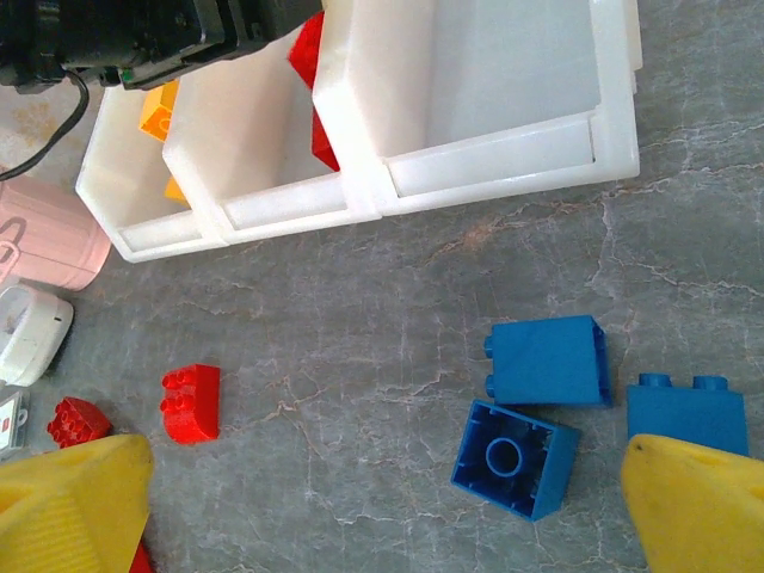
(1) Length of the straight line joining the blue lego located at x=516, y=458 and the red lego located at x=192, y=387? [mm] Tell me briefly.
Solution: About 215 mm, straight-line.
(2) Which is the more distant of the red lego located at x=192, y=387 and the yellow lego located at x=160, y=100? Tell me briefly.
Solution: The yellow lego is more distant.
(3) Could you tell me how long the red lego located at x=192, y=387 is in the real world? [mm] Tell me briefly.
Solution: around 51 mm
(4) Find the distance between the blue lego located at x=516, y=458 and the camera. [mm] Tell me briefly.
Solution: Close to 170 mm.
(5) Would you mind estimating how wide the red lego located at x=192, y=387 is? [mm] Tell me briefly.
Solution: Close to 36 mm.
